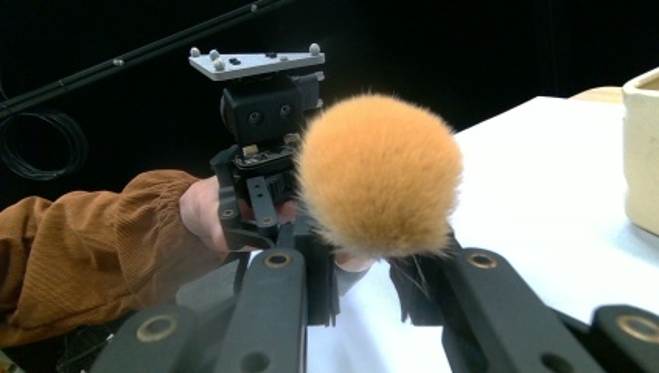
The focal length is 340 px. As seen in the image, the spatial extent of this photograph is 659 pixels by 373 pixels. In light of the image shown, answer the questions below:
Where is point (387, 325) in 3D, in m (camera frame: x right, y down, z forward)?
(0.045, 0.107, 0.259)

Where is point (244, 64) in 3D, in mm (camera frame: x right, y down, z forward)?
(-47, -67, 187)

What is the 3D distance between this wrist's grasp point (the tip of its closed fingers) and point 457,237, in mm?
238

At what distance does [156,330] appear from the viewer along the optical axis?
0.181ft

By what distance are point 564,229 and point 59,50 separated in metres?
0.877

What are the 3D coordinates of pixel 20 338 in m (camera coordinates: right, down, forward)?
(-0.265, 0.131, 0.289)

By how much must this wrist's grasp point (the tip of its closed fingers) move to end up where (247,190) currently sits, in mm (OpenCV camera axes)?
(-55, -4, 78)

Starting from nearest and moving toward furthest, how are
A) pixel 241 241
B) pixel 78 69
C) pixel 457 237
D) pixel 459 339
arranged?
pixel 459 339 → pixel 241 241 → pixel 457 237 → pixel 78 69

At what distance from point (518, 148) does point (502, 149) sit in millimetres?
18

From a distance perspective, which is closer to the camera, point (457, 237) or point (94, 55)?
point (457, 237)

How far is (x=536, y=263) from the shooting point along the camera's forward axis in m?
0.258

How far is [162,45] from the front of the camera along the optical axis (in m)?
0.708

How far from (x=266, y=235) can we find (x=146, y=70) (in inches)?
28.14

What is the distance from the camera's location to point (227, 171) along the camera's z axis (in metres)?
0.199

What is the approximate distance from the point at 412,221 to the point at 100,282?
0.336 meters

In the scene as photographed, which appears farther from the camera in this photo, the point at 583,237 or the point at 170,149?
the point at 170,149

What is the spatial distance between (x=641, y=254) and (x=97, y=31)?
2.908 feet

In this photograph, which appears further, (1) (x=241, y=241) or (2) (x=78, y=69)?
(2) (x=78, y=69)

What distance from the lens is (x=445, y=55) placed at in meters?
0.853

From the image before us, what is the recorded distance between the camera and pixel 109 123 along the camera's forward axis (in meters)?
0.720

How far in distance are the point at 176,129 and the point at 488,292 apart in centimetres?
80.9

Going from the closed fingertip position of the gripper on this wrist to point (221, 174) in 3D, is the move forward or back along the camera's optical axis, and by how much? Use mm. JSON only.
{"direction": "forward", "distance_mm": 85}

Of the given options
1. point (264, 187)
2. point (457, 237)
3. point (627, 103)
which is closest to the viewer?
point (264, 187)

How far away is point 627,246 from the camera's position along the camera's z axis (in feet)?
0.797

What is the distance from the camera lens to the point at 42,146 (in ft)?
2.288

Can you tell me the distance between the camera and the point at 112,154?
73.7 cm

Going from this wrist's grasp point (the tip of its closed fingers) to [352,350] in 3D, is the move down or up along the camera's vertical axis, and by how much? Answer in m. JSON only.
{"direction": "down", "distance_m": 0.116}
